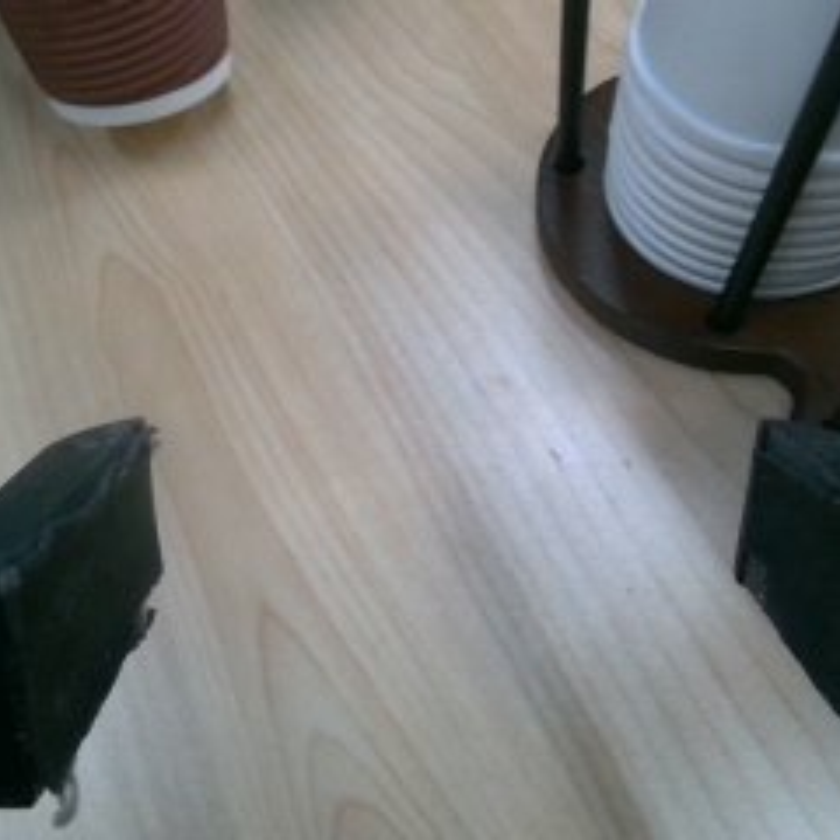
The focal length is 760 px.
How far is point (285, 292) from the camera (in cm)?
22.4
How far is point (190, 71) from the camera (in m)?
0.23
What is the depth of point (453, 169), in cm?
23.7
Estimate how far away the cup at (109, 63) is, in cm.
22.1
